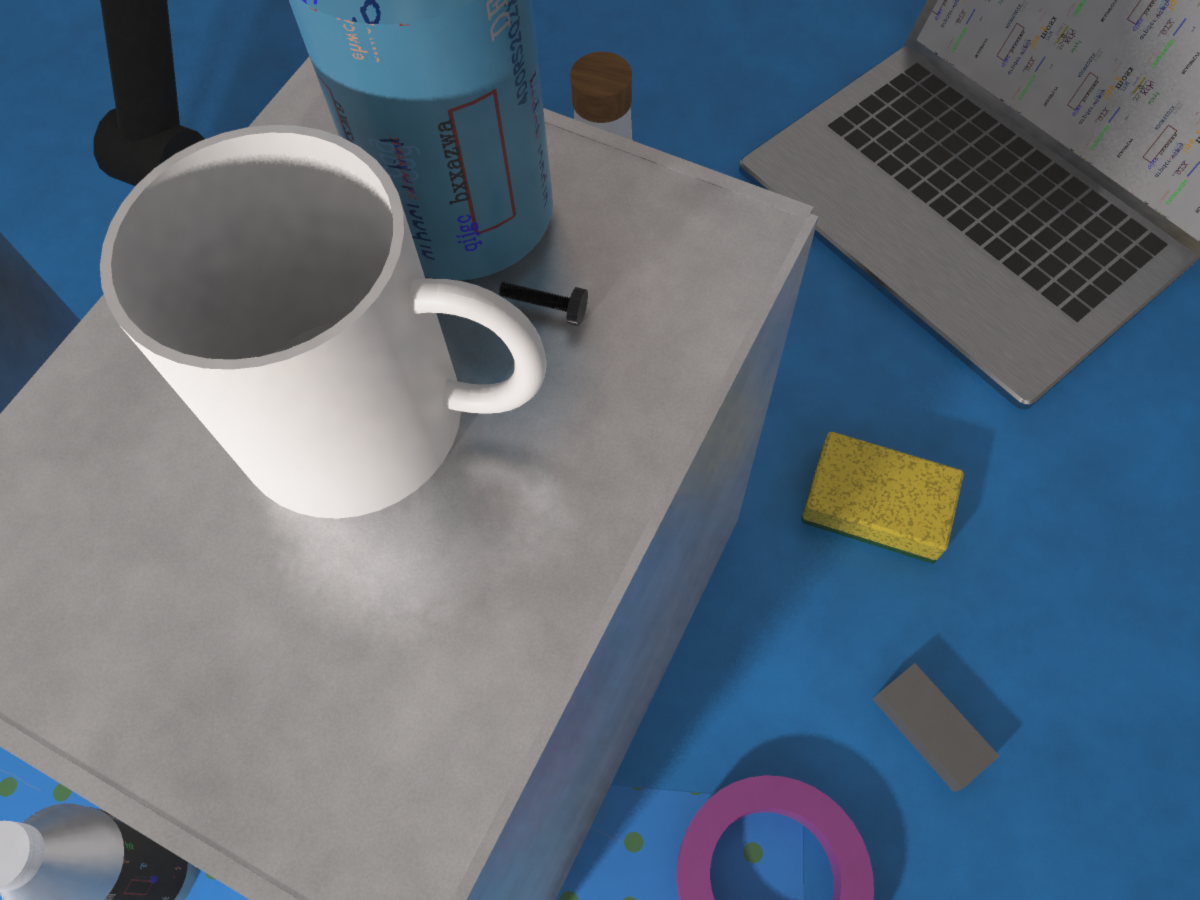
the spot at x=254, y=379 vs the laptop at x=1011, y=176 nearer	spot at x=254, y=379
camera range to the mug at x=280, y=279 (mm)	345
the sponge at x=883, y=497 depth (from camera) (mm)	666
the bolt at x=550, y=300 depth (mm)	371
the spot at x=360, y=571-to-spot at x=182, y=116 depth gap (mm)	542
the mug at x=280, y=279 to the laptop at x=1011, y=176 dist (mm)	665
